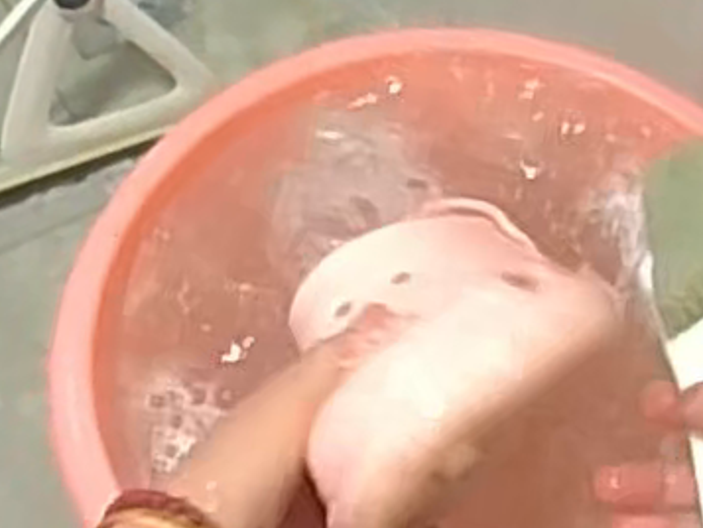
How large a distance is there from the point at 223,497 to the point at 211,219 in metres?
0.265

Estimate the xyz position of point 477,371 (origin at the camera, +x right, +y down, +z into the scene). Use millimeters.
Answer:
(37, 32, 410)

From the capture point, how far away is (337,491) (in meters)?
0.416

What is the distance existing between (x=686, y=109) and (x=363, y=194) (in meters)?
0.173

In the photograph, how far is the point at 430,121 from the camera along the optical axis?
70.0 centimetres

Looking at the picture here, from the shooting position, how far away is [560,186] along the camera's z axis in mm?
682

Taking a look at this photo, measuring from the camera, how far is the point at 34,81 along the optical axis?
100.4 cm

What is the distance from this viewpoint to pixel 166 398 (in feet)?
2.090

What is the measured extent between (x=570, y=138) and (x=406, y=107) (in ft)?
0.272

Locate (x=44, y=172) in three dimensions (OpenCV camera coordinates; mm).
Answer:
(-223, -66, 1041)

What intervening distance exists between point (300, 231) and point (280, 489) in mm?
227

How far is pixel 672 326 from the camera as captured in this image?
1.530 ft

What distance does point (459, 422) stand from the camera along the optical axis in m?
0.406

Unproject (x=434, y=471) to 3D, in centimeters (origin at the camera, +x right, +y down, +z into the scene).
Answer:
(2.4, 6.1, 40.7)

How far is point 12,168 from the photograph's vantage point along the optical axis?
103.2cm

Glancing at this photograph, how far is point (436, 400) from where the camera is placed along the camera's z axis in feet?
1.345
